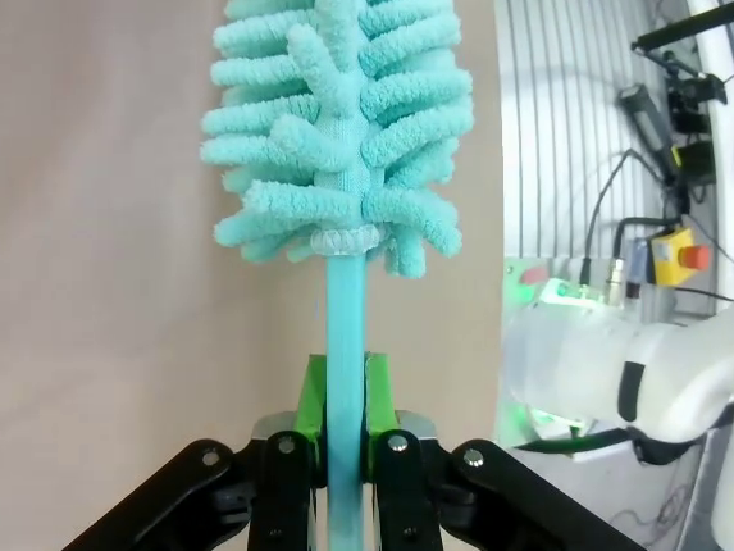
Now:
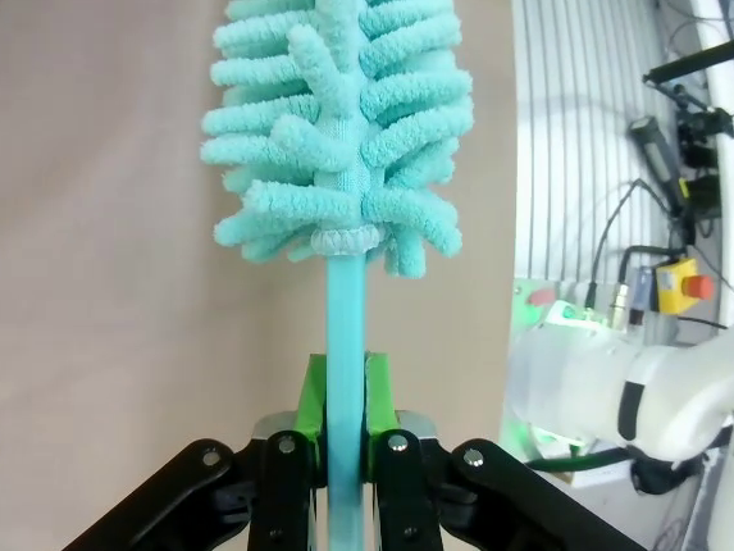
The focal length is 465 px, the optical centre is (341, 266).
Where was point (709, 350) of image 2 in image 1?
[708, 329]
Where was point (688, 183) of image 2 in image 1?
[680, 151]
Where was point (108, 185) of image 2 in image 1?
[73, 192]
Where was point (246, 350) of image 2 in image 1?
[227, 354]
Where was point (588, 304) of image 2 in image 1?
[583, 280]
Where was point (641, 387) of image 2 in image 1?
[641, 367]
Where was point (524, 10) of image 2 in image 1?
out of view
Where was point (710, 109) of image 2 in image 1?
[701, 75]
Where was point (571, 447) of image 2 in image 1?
[571, 428]
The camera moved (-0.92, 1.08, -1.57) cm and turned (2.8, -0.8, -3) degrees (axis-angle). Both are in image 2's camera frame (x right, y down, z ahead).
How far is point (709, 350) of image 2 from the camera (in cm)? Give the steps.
Match in image 1: (708, 329)
Lens distortion: too large to triangulate
Depth ≈ 30.9 cm
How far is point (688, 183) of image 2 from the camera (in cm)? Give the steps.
Match in image 1: (680, 151)
Lens distortion: too large to triangulate
Depth ≈ 64.1 cm
